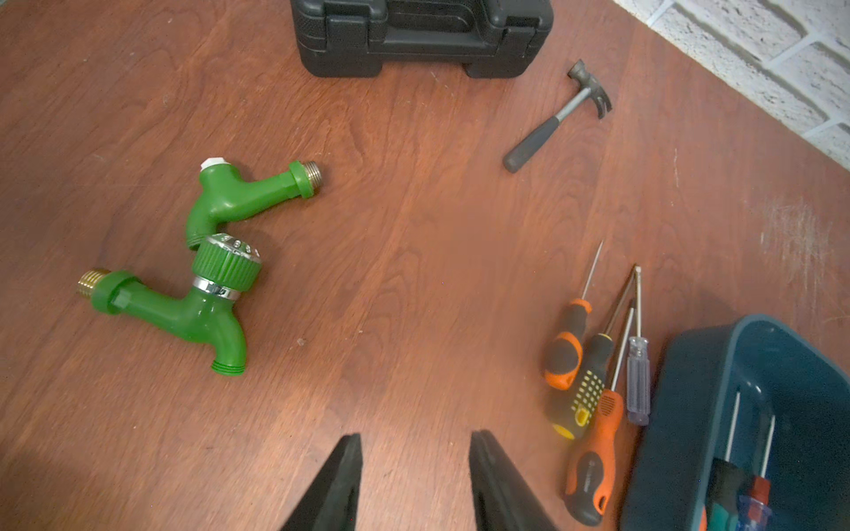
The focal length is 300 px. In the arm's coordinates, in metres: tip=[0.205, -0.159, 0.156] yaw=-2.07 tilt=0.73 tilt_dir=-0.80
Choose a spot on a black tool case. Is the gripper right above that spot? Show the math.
Black tool case: pixel (349, 34)
Going straight down, the gripper lands at: (371, 378)
Gap right in the image ≈ -0.031 m
Gap up in the image ≈ 0.253 m
Image right, in the arm's axes = (cos(yaw), sin(yaw)) = (cos(-2.07), sin(-2.07)) = (-0.479, -0.878)
Image up, in the arm's axes = (-sin(yaw), cos(yaw)) = (0.878, -0.479)
Move = gap right · image right + gap up · image up = -0.031 · (-0.479, -0.878) + 0.253 · (0.878, -0.479) = (0.237, -0.094) m
Target = tip + move = (0.205, -0.159) + (0.237, -0.094) = (0.442, -0.253) m
Distance to move = √(0.237² + (-0.094)²) = 0.255 m
Lined up (within 0.02 m)? 0.255 ≥ 0.02, so no
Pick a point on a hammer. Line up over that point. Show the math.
Hammer: pixel (591, 91)
Going straight down, the gripper lands at: (371, 378)
Gap right in the image ≈ 0.245 m
Gap up in the image ≈ 0.294 m
Image right, in the arm's axes = (cos(yaw), sin(yaw)) = (cos(-2.07), sin(-2.07)) = (-0.479, -0.878)
Image up, in the arm's axes = (-sin(yaw), cos(yaw)) = (0.878, -0.479)
Move = gap right · image right + gap up · image up = 0.245 · (-0.479, -0.878) + 0.294 · (0.878, -0.479) = (0.141, -0.356) m
Target = tip + move = (0.205, -0.159) + (0.141, -0.356) = (0.346, -0.515) m
Distance to move = √(0.141² + (-0.356)²) = 0.383 m
Lined up already (within 0.02 m)? 0.383 ≥ 0.02, so no
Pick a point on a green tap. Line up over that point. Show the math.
Green tap: pixel (231, 200)
Going straight down, the gripper lands at: (371, 378)
Gap right in the image ≈ -0.109 m
Gap up in the image ≈ 0.122 m
Image right, in the arm's axes = (cos(yaw), sin(yaw)) = (cos(-2.07), sin(-2.07)) = (-0.479, -0.878)
Image up, in the arm's axes = (-sin(yaw), cos(yaw)) = (0.878, -0.479)
Move = gap right · image right + gap up · image up = -0.109 · (-0.479, -0.878) + 0.122 · (0.878, -0.479) = (0.159, 0.037) m
Target = tip + move = (0.205, -0.159) + (0.159, 0.037) = (0.364, -0.122) m
Distance to move = √(0.159² + 0.037²) = 0.163 m
Lined up already (within 0.02 m)? 0.163 ≥ 0.02, so no
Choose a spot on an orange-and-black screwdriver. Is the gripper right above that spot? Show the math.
Orange-and-black screwdriver: pixel (565, 352)
Going straight down, the gripper lands at: (371, 378)
Gap right in the image ≈ 0.164 m
Gap up in the image ≈ 0.018 m
Image right, in the arm's axes = (cos(yaw), sin(yaw)) = (cos(-2.07), sin(-2.07)) = (-0.479, -0.878)
Image up, in the arm's axes = (-sin(yaw), cos(yaw)) = (0.878, -0.479)
Move = gap right · image right + gap up · image up = 0.164 · (-0.479, -0.878) + 0.018 · (0.878, -0.479) = (-0.063, -0.153) m
Target = tip + move = (0.205, -0.159) + (-0.063, -0.153) = (0.142, -0.312) m
Distance to move = √((-0.063)² + (-0.153)²) = 0.165 m
Lined up (within 0.02 m)? 0.165 ≥ 0.02, so no
